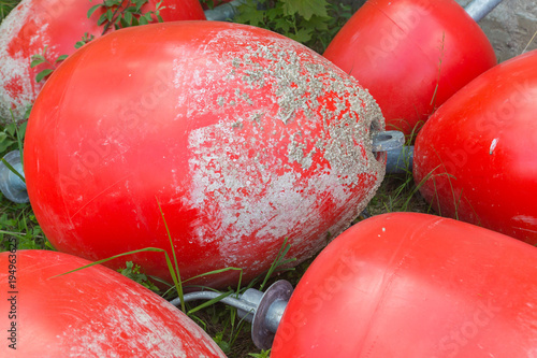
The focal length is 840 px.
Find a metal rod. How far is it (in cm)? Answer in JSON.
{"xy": [254, 309], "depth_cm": 142.1}
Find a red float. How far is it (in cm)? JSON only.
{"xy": [199, 147], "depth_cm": 133.7}
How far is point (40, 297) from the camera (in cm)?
119.3
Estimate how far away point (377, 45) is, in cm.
176.4
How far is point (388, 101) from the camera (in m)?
1.762
